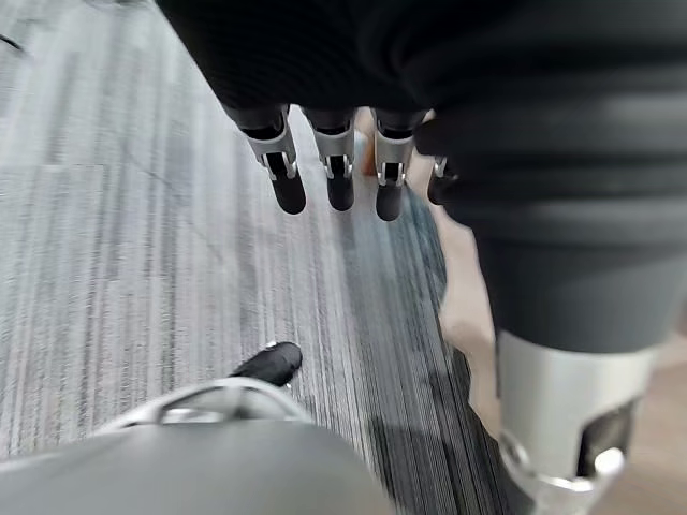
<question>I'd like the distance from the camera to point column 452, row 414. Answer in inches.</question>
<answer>22.9</answer>
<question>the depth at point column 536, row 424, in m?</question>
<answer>0.069</answer>
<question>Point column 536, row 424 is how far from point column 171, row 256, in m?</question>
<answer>0.669</answer>
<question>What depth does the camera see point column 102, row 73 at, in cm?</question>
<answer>75.4</answer>
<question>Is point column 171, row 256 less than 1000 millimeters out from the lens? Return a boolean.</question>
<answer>true</answer>
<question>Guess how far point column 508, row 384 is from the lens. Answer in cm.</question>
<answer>7.2</answer>
